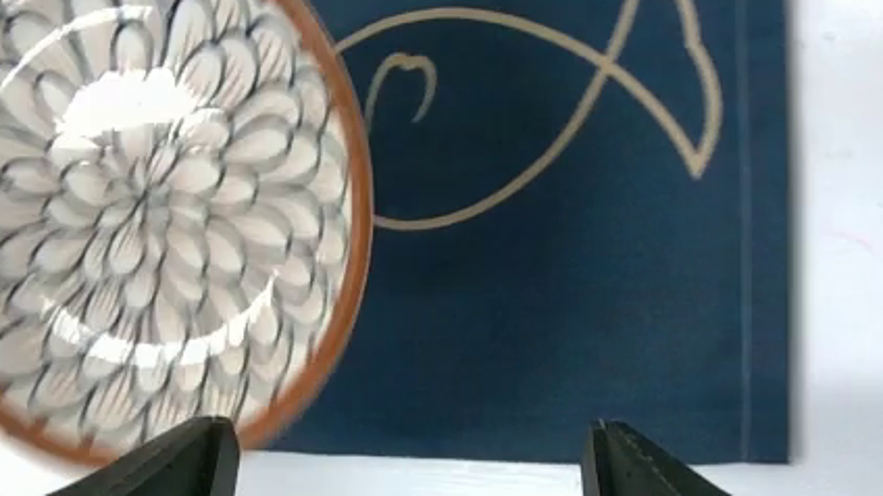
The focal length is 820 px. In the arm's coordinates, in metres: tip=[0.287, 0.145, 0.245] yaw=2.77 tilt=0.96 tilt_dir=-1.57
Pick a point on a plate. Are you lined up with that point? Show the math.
Plate: at (111, 105)
Spot straight below the gripper: (669, 378)
Offset right in the image: about -0.183 m
Offset up in the image: about 0.107 m
Image right, in the arm's axes = (cos(yaw), sin(yaw)) = (cos(2.77), sin(2.77)) = (-0.932, 0.363)
Image up, in the arm's axes = (-sin(yaw), cos(yaw)) = (-0.363, -0.932)
Move = offset right * image right + offset up * image up = -0.183 * (-0.932, 0.363) + 0.107 * (-0.363, -0.932) = (0.132, -0.166) m
Goal = tip + move = (0.287, 0.145) + (0.132, -0.166) = (0.419, -0.021) m
Length of the move = sqrt(0.132^2 + (-0.166)^2) = 0.212 m
Lined up (within 0.02 m)? 0.212 >= 0.02, so no
